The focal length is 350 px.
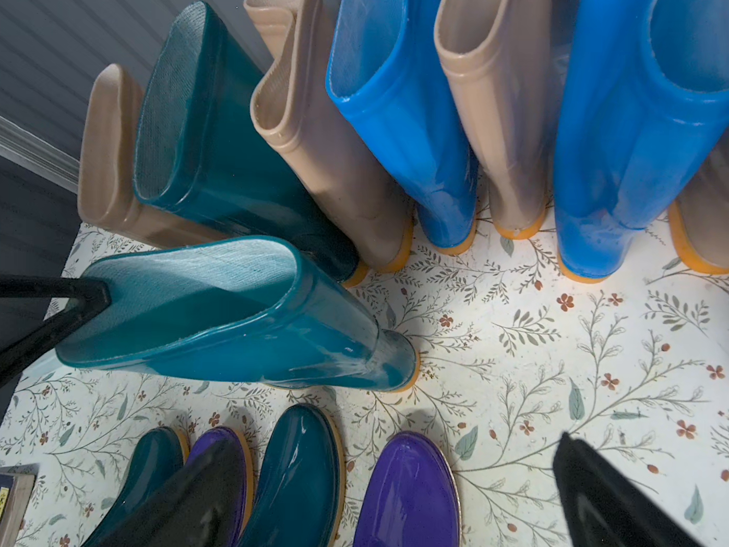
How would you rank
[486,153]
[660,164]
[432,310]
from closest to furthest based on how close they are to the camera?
[660,164] < [486,153] < [432,310]

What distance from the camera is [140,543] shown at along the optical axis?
6.8 centimetres

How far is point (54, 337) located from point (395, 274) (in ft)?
1.038

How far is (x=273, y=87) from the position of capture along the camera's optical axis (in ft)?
0.747

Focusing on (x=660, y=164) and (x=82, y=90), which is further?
(x=82, y=90)

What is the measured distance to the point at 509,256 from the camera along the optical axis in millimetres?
394

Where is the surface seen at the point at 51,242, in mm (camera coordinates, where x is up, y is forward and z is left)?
(63, 809, 646)

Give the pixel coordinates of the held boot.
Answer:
[221,321]

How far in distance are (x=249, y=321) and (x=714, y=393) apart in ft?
1.241

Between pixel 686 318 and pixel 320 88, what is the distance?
1.226 ft

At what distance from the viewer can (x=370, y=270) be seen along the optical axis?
468mm

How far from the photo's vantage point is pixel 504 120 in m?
0.216

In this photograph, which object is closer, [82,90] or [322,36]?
[322,36]

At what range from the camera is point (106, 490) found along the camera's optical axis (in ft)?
1.725

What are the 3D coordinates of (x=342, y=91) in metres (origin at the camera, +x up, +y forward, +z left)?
(0.098, 0.200, 0.012)

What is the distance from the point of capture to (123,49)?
56.4cm

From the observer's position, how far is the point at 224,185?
0.853 feet

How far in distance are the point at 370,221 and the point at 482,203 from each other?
0.168 meters
